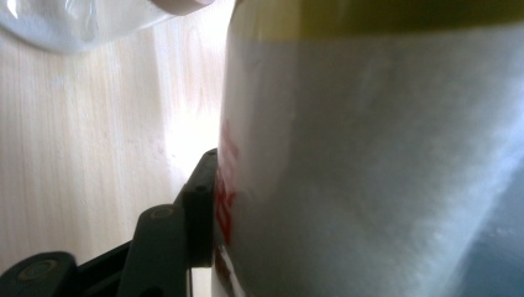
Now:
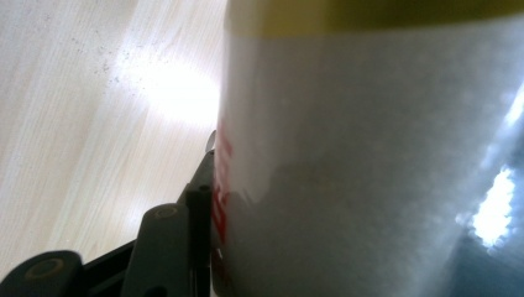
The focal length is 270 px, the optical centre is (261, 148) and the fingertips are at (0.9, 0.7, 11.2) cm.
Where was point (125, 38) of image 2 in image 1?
[164, 120]
